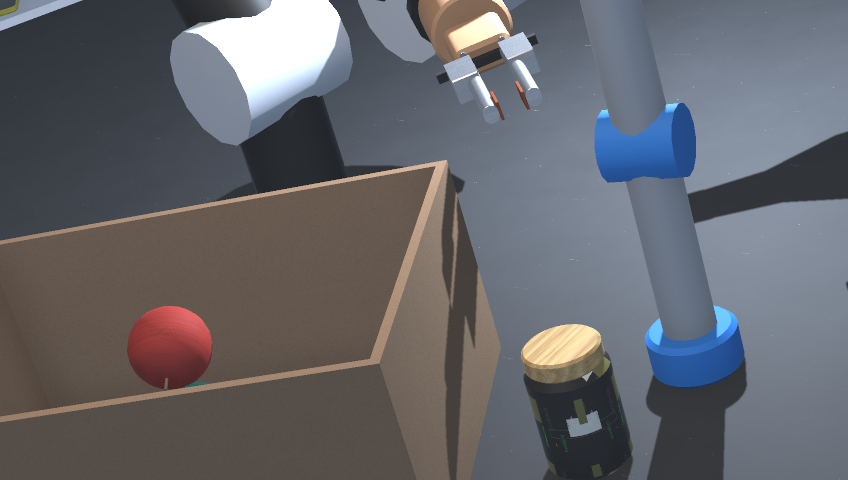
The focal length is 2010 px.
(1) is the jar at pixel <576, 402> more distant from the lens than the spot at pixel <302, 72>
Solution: No
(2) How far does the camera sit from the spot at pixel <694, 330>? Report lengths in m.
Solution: The camera is 1.47 metres from the spot at pixel <694, 330>.
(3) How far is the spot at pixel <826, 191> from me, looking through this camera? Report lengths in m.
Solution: Its depth is about 1.70 metres.
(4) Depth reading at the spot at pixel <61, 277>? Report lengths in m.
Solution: 1.64 metres, roughly.
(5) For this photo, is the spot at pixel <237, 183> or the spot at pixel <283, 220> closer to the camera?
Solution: The spot at pixel <283, 220> is closer to the camera.
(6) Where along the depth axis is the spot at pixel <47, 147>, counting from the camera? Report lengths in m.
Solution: Approximately 2.32 metres.
